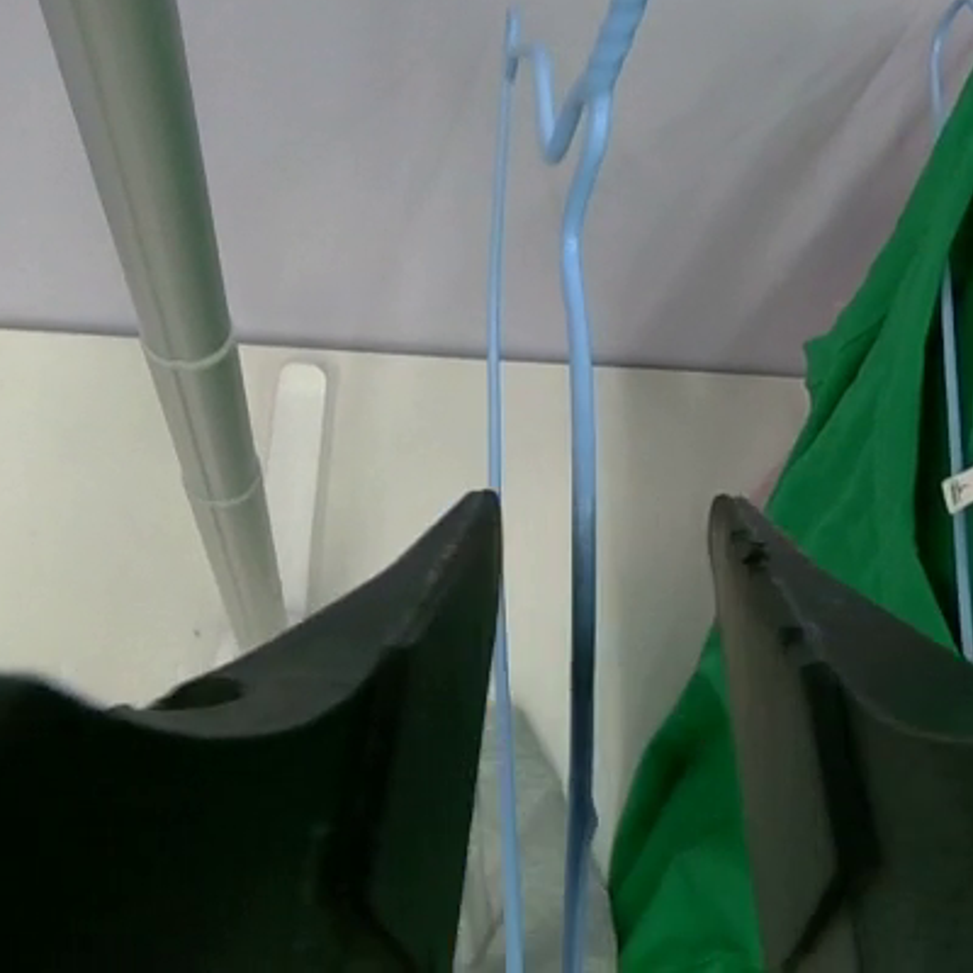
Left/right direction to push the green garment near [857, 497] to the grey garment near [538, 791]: left.
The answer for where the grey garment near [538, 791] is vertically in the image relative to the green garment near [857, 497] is down.
